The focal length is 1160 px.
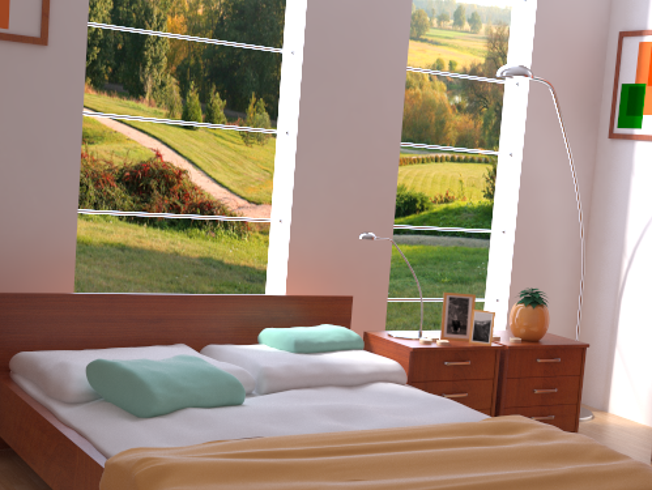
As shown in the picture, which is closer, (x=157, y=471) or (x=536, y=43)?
(x=157, y=471)

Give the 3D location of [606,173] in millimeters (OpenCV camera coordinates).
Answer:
(1380, -355, 5615)

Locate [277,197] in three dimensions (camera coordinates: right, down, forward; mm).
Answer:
(-204, -201, 5051)

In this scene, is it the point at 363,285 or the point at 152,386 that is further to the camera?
the point at 363,285

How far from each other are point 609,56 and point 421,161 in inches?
74.0

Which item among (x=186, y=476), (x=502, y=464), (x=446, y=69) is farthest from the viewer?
(x=446, y=69)

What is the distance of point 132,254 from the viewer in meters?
6.82

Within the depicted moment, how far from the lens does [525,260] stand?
18.2 feet

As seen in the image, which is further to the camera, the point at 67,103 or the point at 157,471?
the point at 67,103

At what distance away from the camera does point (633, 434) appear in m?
5.10

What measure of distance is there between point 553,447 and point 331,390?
1010 mm

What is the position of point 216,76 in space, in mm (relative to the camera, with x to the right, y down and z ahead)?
(-631, -980, 6906)

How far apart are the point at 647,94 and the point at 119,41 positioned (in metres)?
2.98

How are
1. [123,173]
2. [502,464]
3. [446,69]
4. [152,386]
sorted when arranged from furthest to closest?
[446,69] > [123,173] > [152,386] > [502,464]

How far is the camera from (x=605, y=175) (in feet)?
18.5

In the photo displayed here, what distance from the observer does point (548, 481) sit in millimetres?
3037

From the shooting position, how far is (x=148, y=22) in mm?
6724

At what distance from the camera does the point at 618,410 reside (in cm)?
548

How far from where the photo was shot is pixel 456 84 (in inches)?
287

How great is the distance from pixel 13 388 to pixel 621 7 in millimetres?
3374

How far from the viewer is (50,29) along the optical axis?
14.4ft

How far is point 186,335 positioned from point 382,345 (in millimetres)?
771

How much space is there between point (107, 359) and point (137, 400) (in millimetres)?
204
